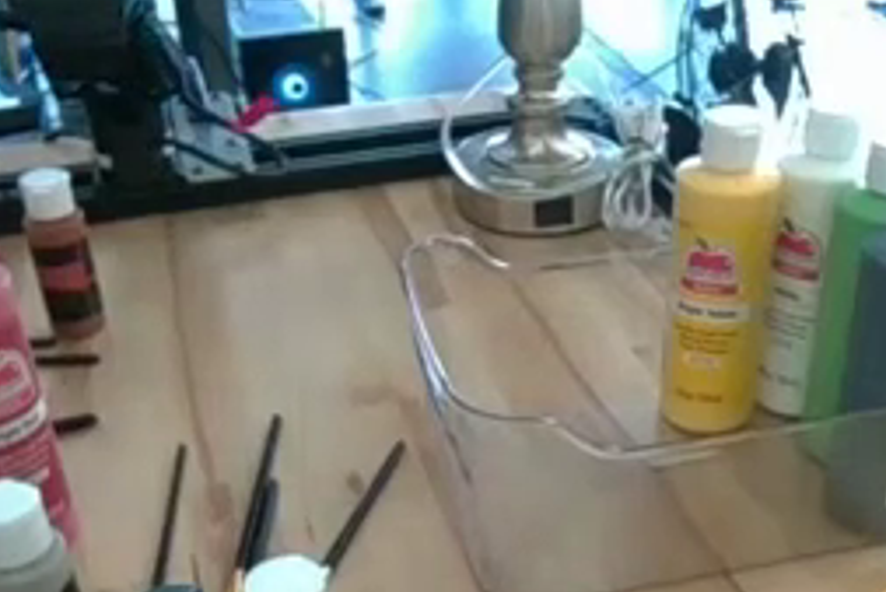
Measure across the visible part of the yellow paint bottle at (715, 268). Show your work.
Real size ~ 4.3 cm
Edge pixels: (678, 266), (769, 273)
Size in the image = sqrt((769 - 678)**2 + (273 - 266)**2) = 91 px
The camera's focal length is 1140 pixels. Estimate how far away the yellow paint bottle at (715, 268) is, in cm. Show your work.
Depth = focal length * real size / size in the image = 1140 * 4.3 / 91 = 53.9 cm
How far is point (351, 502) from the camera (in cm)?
56.1
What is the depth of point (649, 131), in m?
0.814
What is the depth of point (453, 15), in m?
3.882
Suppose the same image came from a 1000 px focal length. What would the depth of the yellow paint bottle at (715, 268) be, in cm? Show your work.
Depth = focal length * real size / size in the image = 1000 * 4.3 / 91 = 47.3 cm
